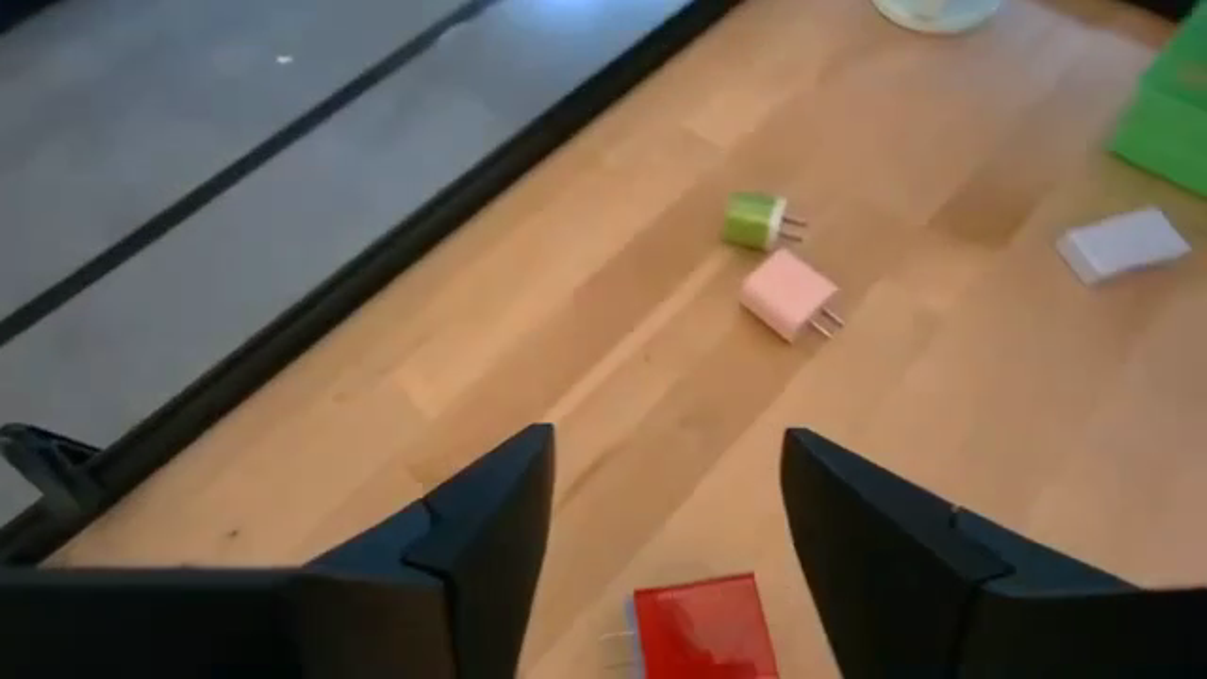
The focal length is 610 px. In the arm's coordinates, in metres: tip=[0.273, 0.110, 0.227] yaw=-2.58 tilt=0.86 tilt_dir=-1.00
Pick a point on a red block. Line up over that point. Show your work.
Red block: pixel (702, 621)
Where the gripper would land: (641, 591)
Gap right in the image ≈ 0.026 m
Gap up in the image ≈ -0.013 m
Image right, in the arm's axes = (cos(yaw), sin(yaw)) = (cos(-2.58), sin(-2.58)) = (-0.846, -0.533)
Image up, in the arm's axes = (-sin(yaw), cos(yaw)) = (0.533, -0.846)
Move = gap right × image right + gap up × image up = 0.026 × (-0.846, -0.533) + (-0.013) × (0.533, -0.846) = (-0.029, -0.003) m
Goal = tip + move = (0.273, 0.110) + (-0.029, -0.003) = (0.244, 0.107) m
Length of the move = √((-0.029)² + (-0.003)²) = 0.029 m
Lined up already (within 0.02 m)? 0.029 ≥ 0.02, so no
